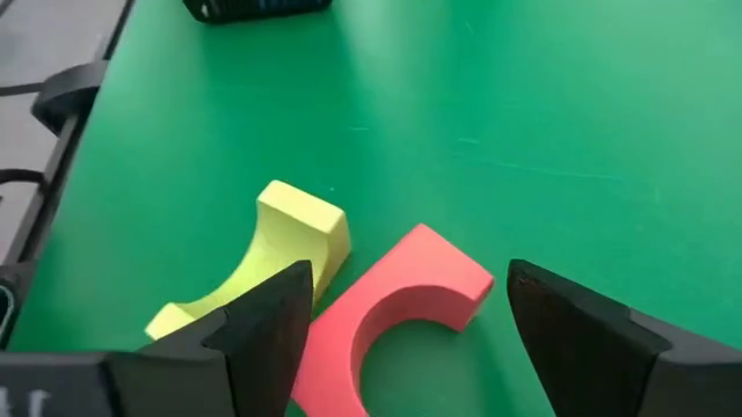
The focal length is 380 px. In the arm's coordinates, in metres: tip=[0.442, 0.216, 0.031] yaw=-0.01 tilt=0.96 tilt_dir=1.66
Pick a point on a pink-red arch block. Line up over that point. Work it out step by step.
Pink-red arch block: pixel (388, 313)
Going straight down, the gripper lands at: (409, 272)
Offset right in the picture ≈ -0.007 m
Offset up in the picture ≈ -0.009 m
Picture right, in the arm's axes = (cos(yaw), sin(yaw)) = (cos(-0.01), sin(-0.01)) = (1.000, -0.010)
Picture up, in the arm's axes = (-sin(yaw), cos(yaw)) = (0.010, 1.000)
Move = offset right · picture right + offset up · picture up = -0.007 · (1.000, -0.010) + (-0.009) · (0.010, 1.000) = (-0.007, -0.009) m
New position = tip + move = (0.442, 0.216) + (-0.007, -0.009) = (0.435, 0.207) m
Distance to move = √((-0.007)² + (-0.009)²) = 0.011 m
Lined up before the move (within 0.02 m)? 0.011 < 0.02, so yes
